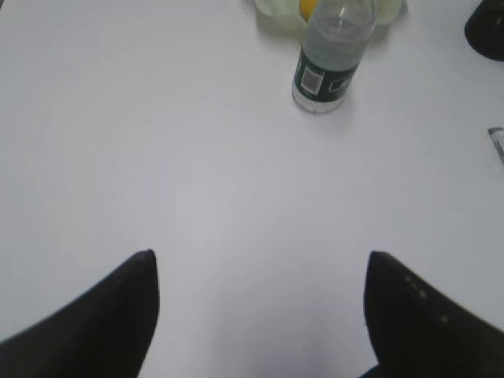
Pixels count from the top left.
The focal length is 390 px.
The bottle at (340, 27) sits 27 centimetres from the gripper's fingertips.
